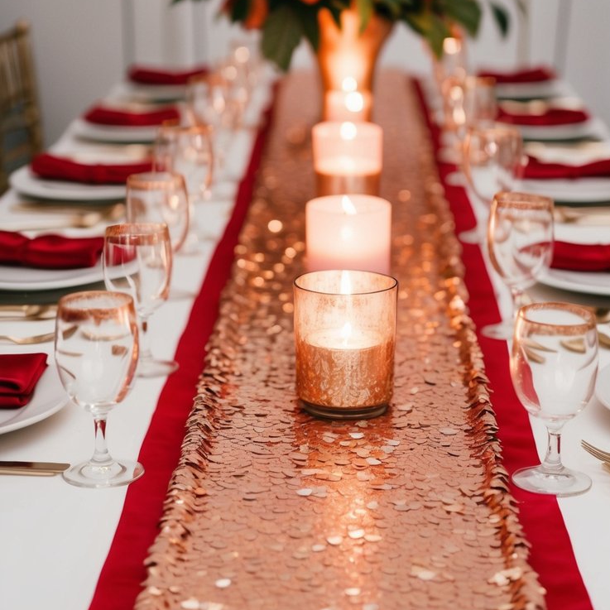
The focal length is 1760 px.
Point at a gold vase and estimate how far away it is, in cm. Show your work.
Position in the image: (349, 50)
Edges: (324, 103), (358, 13)
Size in the image = √((358 - 324)² + (103 - 13)²) = 96 px
Actual size ≈ 15.8 cm
Distance = focal length × actual size / size in the image = 1760 × 15.8 / 96 = 289.7 cm
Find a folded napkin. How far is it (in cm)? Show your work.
Position in the image: (84, 170)
Edges: (31, 166), (150, 170)
Size in the image = √((150 - 31)² + (170 - 166)²) = 119 px
Actual size ≈ 18.6 cm
Distance = focal length × actual size / size in the image = 1760 × 18.6 / 119 = 275.1 cm
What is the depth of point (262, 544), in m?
1.747
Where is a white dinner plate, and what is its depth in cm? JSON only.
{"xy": [589, 189], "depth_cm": 278.4}
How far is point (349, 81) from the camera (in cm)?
291.3
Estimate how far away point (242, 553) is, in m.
1.736
